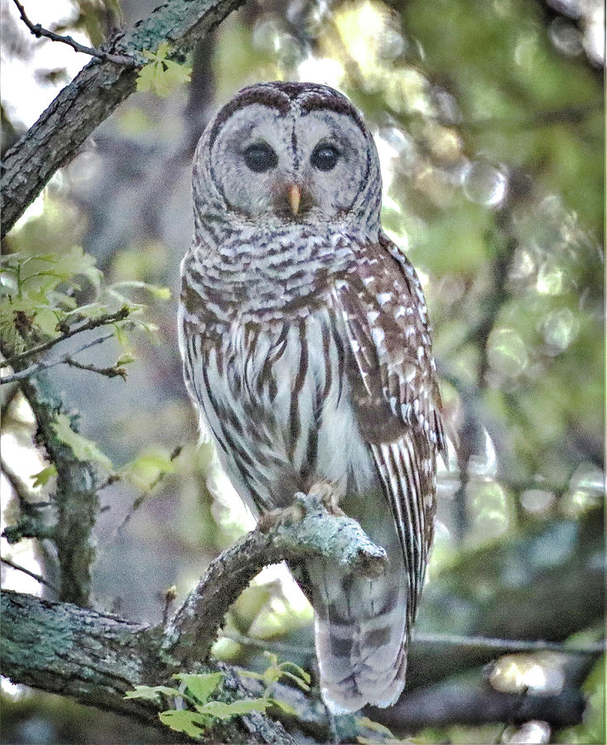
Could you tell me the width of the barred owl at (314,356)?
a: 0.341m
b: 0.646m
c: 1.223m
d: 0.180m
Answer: d
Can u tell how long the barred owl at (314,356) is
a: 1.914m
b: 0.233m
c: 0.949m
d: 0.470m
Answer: d
